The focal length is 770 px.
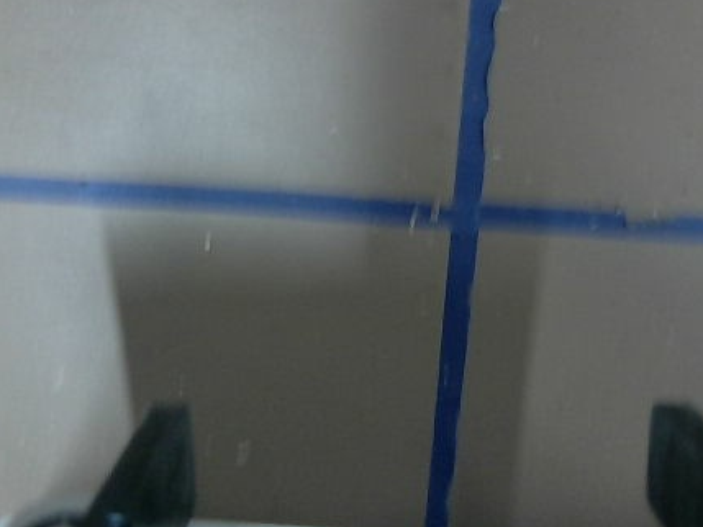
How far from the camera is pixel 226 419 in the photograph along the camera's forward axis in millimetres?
319

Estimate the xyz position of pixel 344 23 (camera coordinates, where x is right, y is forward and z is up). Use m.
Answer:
(-0.002, 0.251, 0.080)

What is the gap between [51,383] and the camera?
1.058 feet

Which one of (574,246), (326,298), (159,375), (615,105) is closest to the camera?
(615,105)

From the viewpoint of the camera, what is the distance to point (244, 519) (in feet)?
1.108

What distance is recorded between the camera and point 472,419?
0.304 meters

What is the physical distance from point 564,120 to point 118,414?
0.700ft

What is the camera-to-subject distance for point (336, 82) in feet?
0.849

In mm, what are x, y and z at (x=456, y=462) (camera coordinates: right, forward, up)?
(42, 313, -80)

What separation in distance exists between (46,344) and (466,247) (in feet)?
0.570

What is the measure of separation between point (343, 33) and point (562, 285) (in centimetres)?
11.9

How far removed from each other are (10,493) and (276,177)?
19.7 centimetres

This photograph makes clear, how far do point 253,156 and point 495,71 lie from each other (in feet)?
0.293

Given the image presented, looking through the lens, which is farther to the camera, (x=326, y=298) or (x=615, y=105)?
(x=326, y=298)

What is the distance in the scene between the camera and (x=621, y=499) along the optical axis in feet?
1.016

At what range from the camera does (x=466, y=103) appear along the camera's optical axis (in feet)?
0.840

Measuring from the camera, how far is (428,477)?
0.317 metres

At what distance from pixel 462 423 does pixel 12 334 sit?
0.185 meters

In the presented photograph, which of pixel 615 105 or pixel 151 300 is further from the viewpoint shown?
pixel 151 300

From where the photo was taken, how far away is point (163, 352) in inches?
12.20

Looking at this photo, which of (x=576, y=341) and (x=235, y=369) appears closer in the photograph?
(x=576, y=341)

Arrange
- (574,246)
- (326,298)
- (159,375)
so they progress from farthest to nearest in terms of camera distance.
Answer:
(159,375)
(326,298)
(574,246)

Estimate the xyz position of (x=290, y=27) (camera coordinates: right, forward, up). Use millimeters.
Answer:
(-20, 253, 79)
